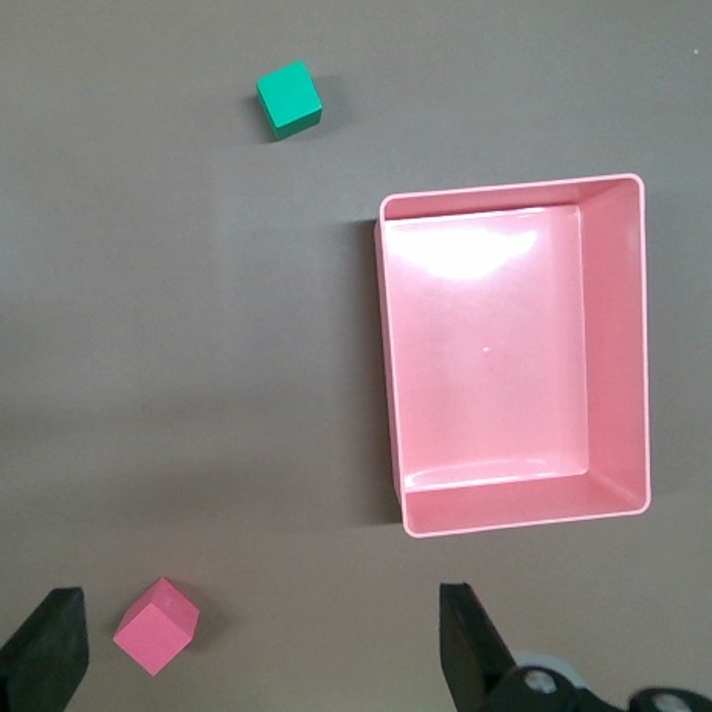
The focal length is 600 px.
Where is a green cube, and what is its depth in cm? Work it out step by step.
Location: (287, 92)
Opposite edges: (264, 110), (315, 89)
Size in pixels = √((315 − 264)² + (110 − 89)²) = 55 px
True size ≈ 5.3 cm
Depth = focal length × true size / size in pixels = 600 × 5.3 / 55 = 57.8 cm
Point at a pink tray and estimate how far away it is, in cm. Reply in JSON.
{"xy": [511, 286], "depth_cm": 64.2}
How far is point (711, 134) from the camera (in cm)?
62.7
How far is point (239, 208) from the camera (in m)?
0.628
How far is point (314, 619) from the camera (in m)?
0.691
